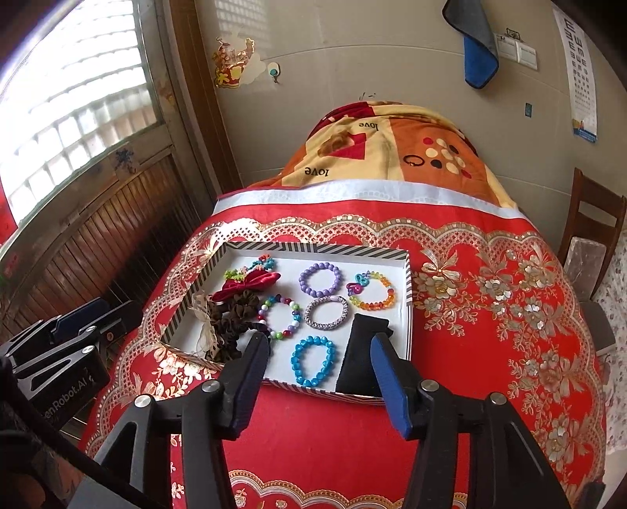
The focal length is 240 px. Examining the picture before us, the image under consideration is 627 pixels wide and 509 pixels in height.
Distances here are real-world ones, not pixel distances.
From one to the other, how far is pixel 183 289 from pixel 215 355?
0.20 m

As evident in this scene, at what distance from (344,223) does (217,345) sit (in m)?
0.29

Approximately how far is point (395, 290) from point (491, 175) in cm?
44.6

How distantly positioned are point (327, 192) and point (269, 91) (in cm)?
45.5

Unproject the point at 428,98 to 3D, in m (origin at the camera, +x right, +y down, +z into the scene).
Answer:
(0.325, -0.515, 0.494)

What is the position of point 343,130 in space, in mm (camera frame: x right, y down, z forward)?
(73, -390, 554)

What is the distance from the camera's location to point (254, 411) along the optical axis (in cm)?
24.8

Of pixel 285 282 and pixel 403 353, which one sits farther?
pixel 285 282

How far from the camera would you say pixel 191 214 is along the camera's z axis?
676mm

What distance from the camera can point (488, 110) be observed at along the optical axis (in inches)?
17.76

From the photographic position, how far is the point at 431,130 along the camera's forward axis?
0.51 metres

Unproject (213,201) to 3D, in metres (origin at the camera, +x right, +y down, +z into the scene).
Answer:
(-0.360, -0.267, 0.769)

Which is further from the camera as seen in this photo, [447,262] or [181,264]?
[181,264]

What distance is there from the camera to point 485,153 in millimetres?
554

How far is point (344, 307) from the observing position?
328 millimetres

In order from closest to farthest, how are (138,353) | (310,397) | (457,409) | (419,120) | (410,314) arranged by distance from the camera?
1. (457,409)
2. (310,397)
3. (410,314)
4. (138,353)
5. (419,120)

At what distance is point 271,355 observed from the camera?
11.77 inches

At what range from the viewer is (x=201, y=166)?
2.205ft

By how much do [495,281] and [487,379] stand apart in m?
0.18

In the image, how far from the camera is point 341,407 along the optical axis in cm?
24.1

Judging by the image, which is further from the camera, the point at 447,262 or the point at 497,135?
the point at 497,135

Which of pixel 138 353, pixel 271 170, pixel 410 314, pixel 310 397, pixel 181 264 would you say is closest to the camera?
pixel 310 397

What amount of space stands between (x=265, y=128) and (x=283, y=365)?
0.73 metres
